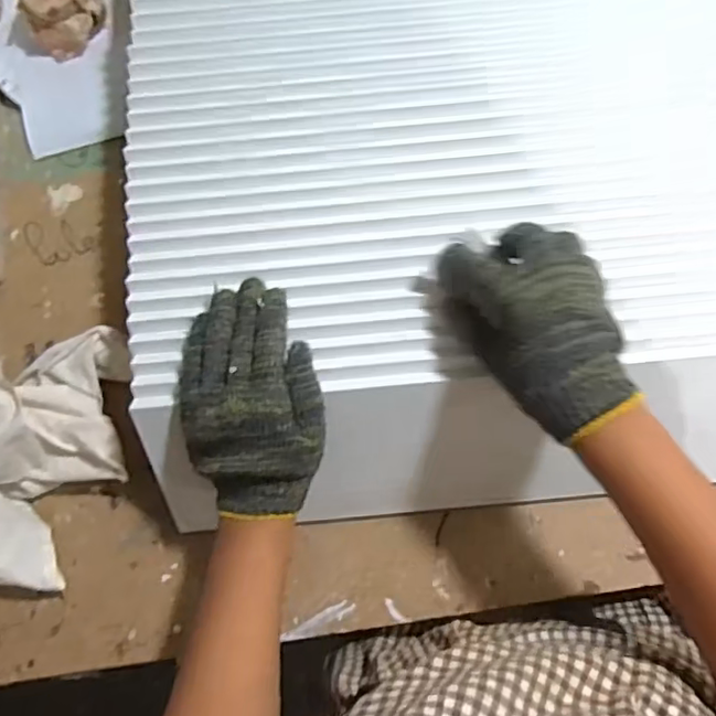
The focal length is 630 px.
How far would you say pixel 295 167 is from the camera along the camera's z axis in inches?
21.39

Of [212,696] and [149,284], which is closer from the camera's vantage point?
[212,696]

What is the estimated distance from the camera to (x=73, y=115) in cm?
67.7

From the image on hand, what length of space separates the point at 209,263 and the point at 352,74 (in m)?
0.20

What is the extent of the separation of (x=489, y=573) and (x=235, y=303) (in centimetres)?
30.3

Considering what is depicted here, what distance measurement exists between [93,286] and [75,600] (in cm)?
28.4

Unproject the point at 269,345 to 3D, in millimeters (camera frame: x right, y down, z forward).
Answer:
(-61, -10, 457)

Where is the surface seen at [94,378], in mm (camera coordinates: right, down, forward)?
(-229, 17, 586)

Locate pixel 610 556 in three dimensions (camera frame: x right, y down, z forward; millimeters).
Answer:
(211, 165, 514)

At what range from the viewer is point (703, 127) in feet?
1.64

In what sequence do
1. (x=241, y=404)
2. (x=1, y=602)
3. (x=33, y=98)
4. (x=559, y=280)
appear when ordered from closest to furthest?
(x=559, y=280)
(x=241, y=404)
(x=1, y=602)
(x=33, y=98)

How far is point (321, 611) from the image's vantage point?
0.54 m

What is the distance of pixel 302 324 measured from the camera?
47.3cm

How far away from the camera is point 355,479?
57.8cm

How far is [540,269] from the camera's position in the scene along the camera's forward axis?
39.6 centimetres

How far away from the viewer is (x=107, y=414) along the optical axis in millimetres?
590

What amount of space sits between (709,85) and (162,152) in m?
0.46

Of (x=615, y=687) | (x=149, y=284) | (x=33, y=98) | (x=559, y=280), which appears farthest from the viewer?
(x=33, y=98)

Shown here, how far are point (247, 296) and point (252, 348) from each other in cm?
4.4

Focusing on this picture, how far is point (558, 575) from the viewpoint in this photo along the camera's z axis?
523mm

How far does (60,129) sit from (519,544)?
60.7 cm

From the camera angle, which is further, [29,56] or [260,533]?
[29,56]

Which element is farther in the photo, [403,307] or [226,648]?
[403,307]
